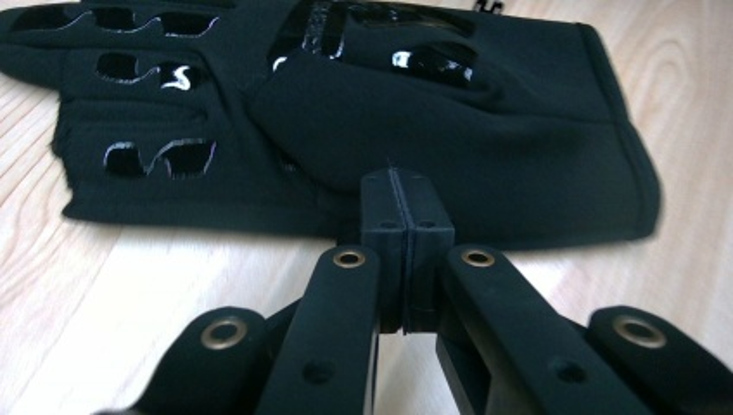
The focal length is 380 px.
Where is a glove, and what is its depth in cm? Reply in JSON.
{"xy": [241, 102], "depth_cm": 11.3}
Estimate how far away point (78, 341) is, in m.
0.103
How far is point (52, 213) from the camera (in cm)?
11.7
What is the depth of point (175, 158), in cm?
10.7
